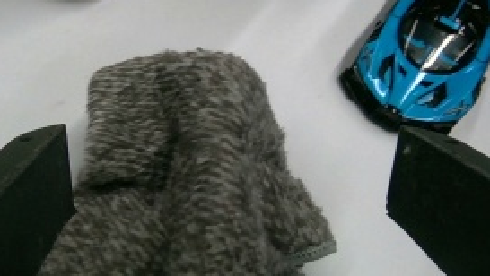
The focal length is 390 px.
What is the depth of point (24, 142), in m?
0.09
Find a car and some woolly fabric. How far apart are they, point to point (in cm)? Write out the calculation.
Car: at (413, 77), depth ≈ 21.6 cm
Woolly fabric: at (189, 239), depth ≈ 10.6 cm
Gap across the image ≈ 13.5 cm
Depth gap = 21.6 - 10.6 = 11.0 cm
Distance = √(gap across the image² + depth gap²) = √(13.5² + 11.0²) = 17.4 cm
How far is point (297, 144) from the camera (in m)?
0.21
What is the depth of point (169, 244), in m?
0.12
